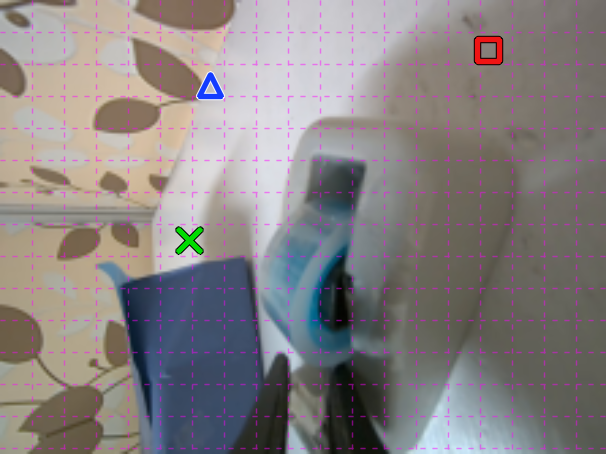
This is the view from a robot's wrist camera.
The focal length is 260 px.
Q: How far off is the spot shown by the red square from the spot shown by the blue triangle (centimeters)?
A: 31.4 cm.
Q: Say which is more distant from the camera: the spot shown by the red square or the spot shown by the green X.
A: The spot shown by the green X.
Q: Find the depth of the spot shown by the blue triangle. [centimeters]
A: 31.5 cm.
